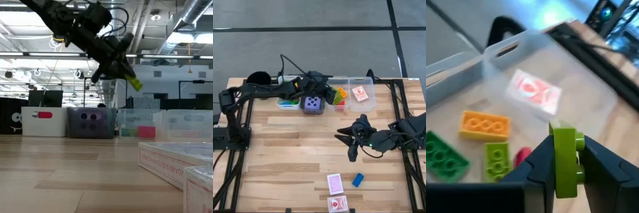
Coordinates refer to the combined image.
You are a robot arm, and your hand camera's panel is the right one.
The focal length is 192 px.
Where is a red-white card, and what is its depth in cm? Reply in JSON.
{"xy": [533, 91], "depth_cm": 33.5}
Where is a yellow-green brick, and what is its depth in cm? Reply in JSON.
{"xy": [564, 159], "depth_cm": 8.6}
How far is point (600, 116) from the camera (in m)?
0.411
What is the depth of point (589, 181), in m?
0.082
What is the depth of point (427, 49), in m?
1.371
